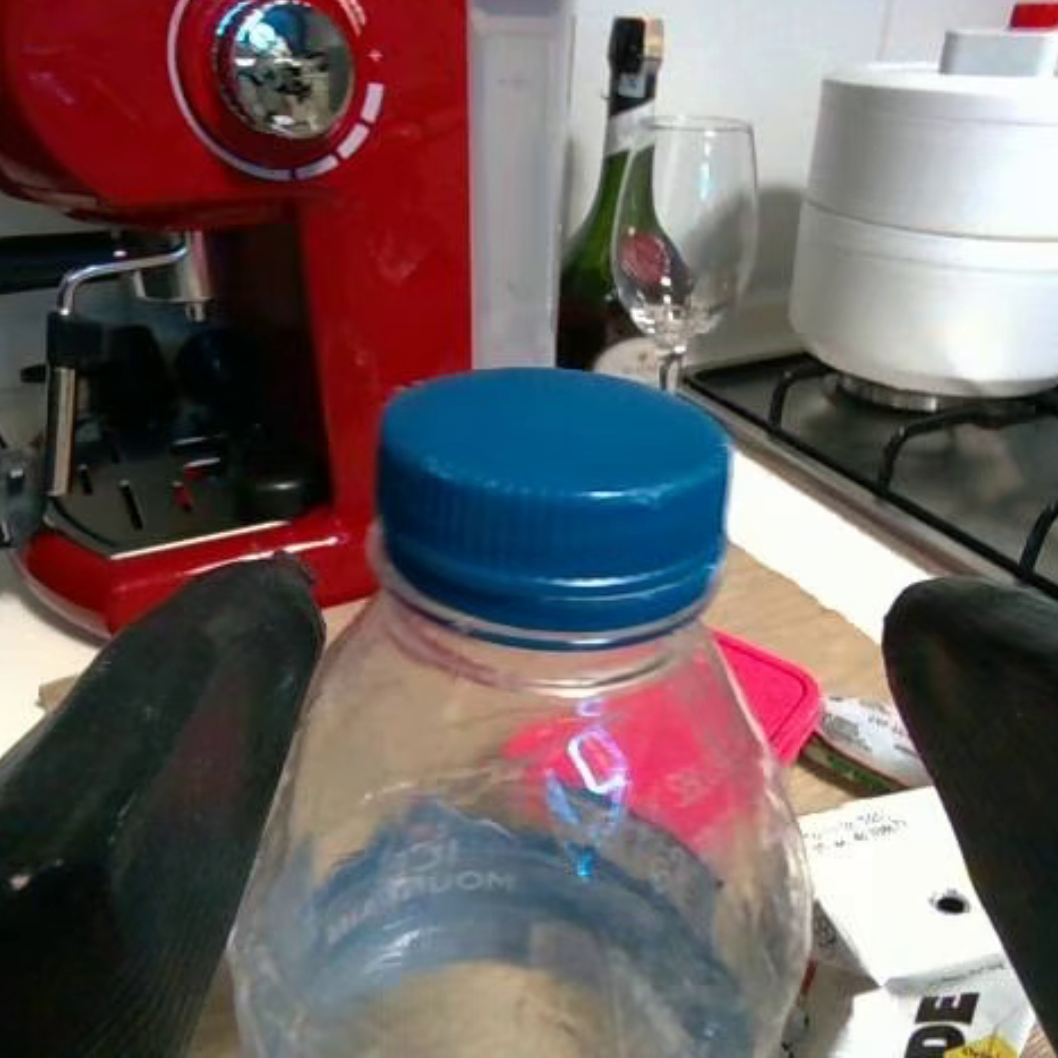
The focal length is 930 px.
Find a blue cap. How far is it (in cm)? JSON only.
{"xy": [551, 501], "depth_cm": 7.1}
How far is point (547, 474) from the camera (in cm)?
7.3
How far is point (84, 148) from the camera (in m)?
0.300
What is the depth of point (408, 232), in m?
0.365
